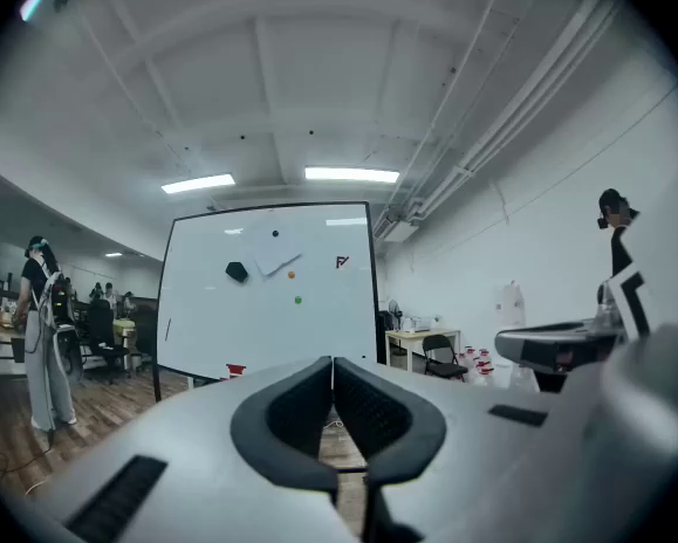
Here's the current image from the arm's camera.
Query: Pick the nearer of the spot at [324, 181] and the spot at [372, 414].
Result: spot at [372, 414]
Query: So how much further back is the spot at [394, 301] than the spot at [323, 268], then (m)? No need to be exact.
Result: 4.4
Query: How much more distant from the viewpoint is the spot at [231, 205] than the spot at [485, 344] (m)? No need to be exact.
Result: 1.5
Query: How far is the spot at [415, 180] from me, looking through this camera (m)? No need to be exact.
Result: 3.2
